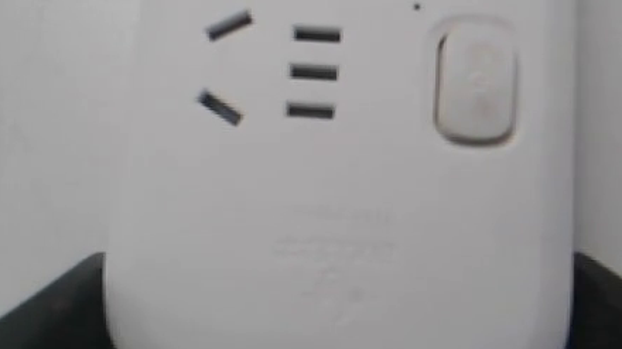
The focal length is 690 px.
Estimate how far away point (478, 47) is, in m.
0.106
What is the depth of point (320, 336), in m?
0.098
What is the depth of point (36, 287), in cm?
13.6
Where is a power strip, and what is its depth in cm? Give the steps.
Position in the image: (337, 264)
Edge pixels: (141, 124), (572, 131)
Size in the image = √((572 - 141)² + (131 - 124)²) = 431 px
Actual size ≈ 6.6 cm
Depth = focal length · actual size / size in the image = 690 · 6.6 / 431 = 10.6 cm
